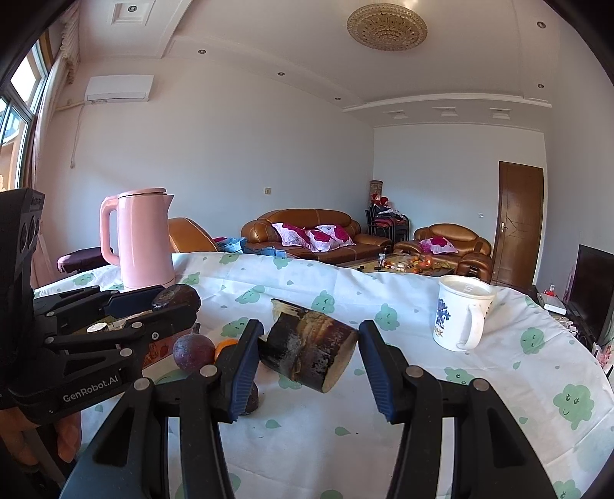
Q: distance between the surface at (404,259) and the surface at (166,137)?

About 9.4 ft.

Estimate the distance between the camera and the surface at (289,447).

0.5 ft or so.

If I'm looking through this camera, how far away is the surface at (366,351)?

Around 0.3 ft.

